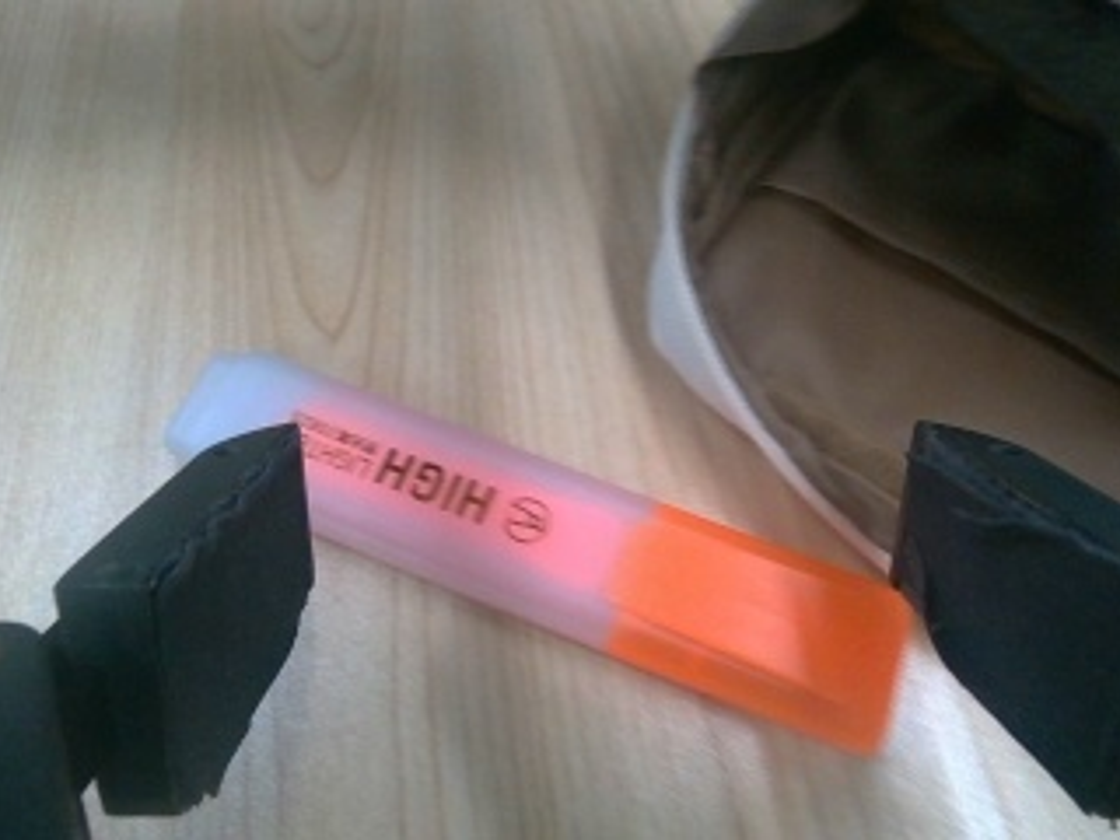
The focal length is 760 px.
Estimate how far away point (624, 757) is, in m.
0.113
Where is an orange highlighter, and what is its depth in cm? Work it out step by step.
Location: (754, 621)
Edge pixels: (186, 406), (899, 678)
Size in pixels = √((899 - 186)² + (678 - 406)²) = 763 px
True size ≈ 11.9 cm
Depth = focal length × true size / size in pixels = 760 × 11.9 / 763 = 11.9 cm
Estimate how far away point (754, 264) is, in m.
0.134
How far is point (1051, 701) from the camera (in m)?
0.067
